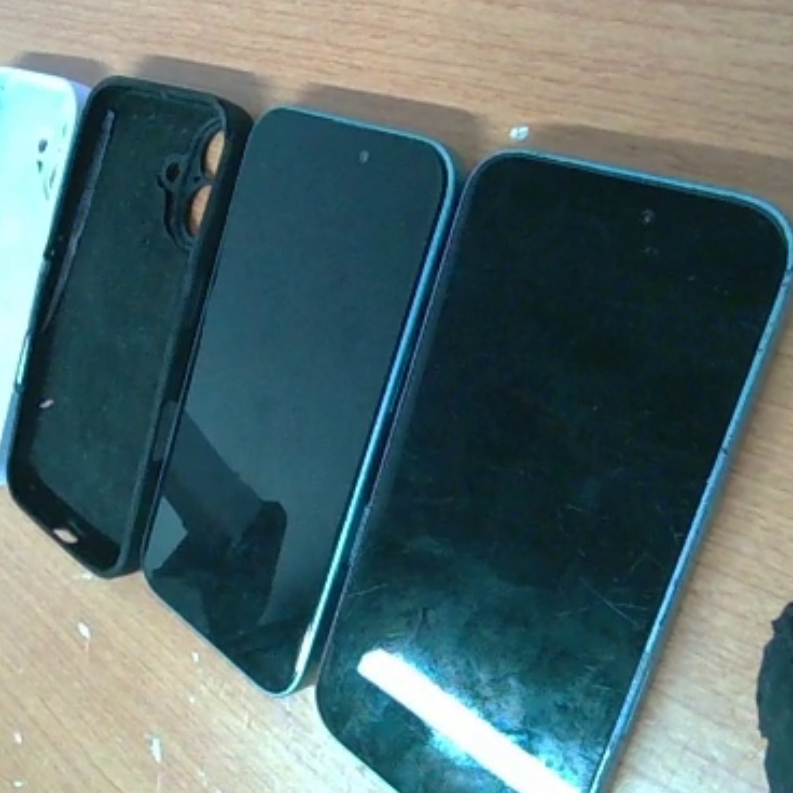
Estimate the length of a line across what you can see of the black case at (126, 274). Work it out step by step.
Physical span ≈ 15.3 cm
Edge pixels: (60, 542), (172, 88)
Span in the image = sqrt((172 - 60)^2 + (542 - 88)^2) = 468 px
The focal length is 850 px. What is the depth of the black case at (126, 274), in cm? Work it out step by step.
Depth = focal length * physical span / span in the image = 850 * 15.3 / 468 = 27.8 cm
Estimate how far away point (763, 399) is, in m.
0.155
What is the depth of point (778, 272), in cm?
14.5
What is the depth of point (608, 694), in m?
0.161
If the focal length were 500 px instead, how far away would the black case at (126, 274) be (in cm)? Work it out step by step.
Depth = focal length * physical span / span in the image = 500 * 15.3 / 468 = 16.3 cm
